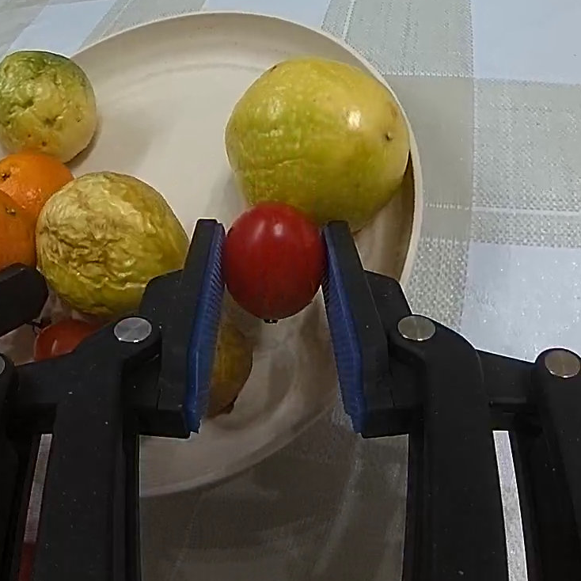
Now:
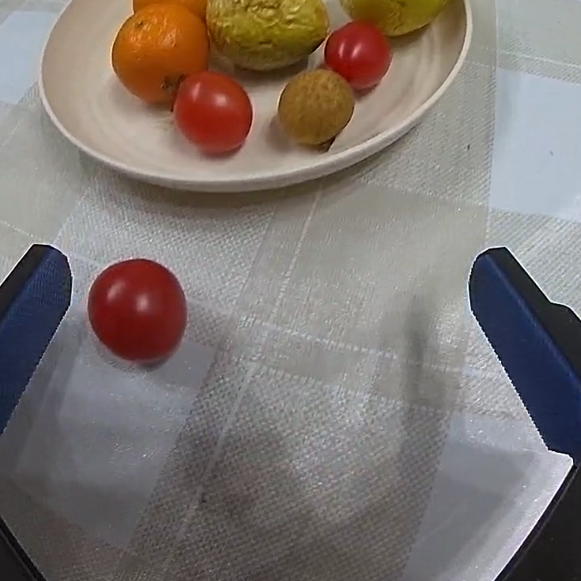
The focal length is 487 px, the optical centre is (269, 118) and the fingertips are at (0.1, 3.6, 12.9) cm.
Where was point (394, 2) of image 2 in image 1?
[304, 199]
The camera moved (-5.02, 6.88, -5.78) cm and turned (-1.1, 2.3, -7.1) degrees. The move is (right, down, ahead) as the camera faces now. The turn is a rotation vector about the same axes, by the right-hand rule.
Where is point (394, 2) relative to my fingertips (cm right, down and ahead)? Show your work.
Match in image 1: (304, 199)
Lens distortion: small
With the camera's turn undone = (304, 199) rotated by (1.1, -2.3, 7.1) degrees = (275, 192)
Shift in y = 192 - 2 = 190 px
Pixels from centre = 192 - 118 = 74 px
Depth = (focal length · move down - pixels from centre · move ahead) / shift = (487 · 6.88 - 74 · (-5.78)) / 190 = (3350.56 - (-427.72)) / 190 = 3778.28 / 190 = 19.9 cm
Right of the camera ≈ 5.3 cm
Down from the camera ≈ -5.0 cm
From the fingertips = (right, down, depth) - fingertips = (5.3, -5.0, 19.9) - (0.1, 3.6, 12.9) = (5.2, -8.6, 7.0) cm
Between the fingers? no
